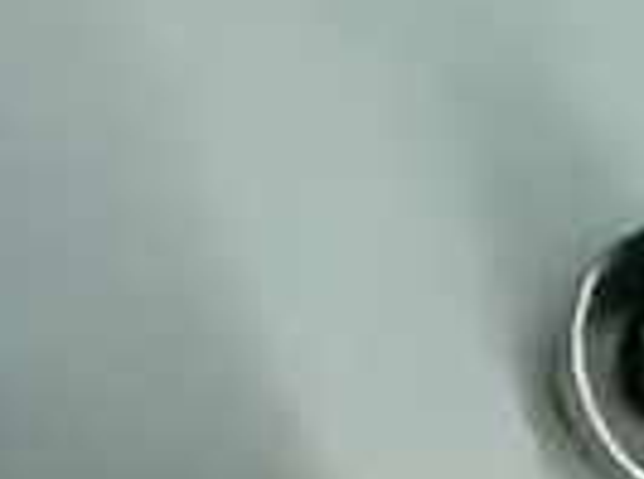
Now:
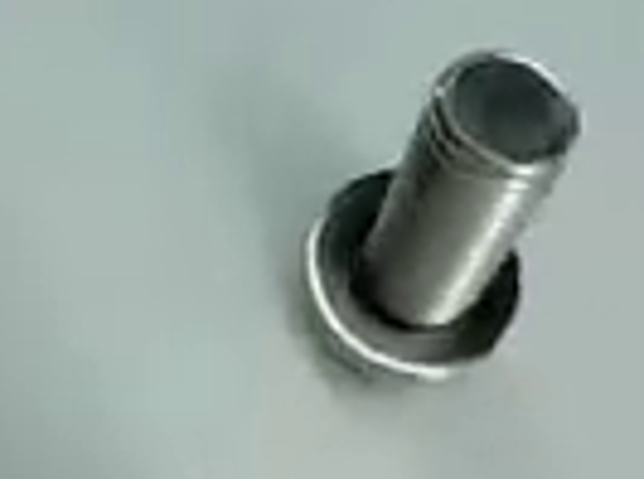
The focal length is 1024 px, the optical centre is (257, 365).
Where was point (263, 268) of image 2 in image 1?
[504, 315]
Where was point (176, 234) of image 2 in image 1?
[400, 254]
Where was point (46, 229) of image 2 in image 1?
[230, 222]
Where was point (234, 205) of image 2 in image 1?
[476, 225]
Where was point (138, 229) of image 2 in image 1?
[350, 240]
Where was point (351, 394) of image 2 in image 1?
out of view
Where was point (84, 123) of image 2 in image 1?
[292, 84]
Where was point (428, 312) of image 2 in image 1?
out of view
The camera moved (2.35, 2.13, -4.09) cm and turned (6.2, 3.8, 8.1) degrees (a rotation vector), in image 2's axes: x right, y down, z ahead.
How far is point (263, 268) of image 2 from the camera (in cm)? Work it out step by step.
In image 1: (504, 315)
Lens distortion: small
With the camera's turn undone = (504, 315) rotated by (-6.2, -3.8, -8.1) degrees = (432, 396)
Parallax in x = 432 - 263 = 169 px
Pixels from centre = 432 - 257 = 175 px
Depth = (focal length × move right - pixels from centre × move ahead) / parallax = (1024 × 2.35 - 175 × (-4.09)) / 169 = (2406.4 - (-715.75)) / 169 = 3122.15 / 169 = 18.5 cm
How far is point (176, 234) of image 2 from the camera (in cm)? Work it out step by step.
In image 1: (400, 254)
Lens distortion: small
With the camera's turn undone = (400, 254) rotated by (-6.2, -3.8, -8.1) degrees = (322, 351)
Parallax in x = 322 - 176 = 146 px
Pixels from centre = 322 - 257 = 65 px
Depth = (focal length × move right - pixels from centre × move ahead) / parallax = (1024 × 2.35 - 65 × (-4.09)) / 146 = (2406.4 - (-265.85)) / 146 = 2672.25 / 146 = 18.3 cm
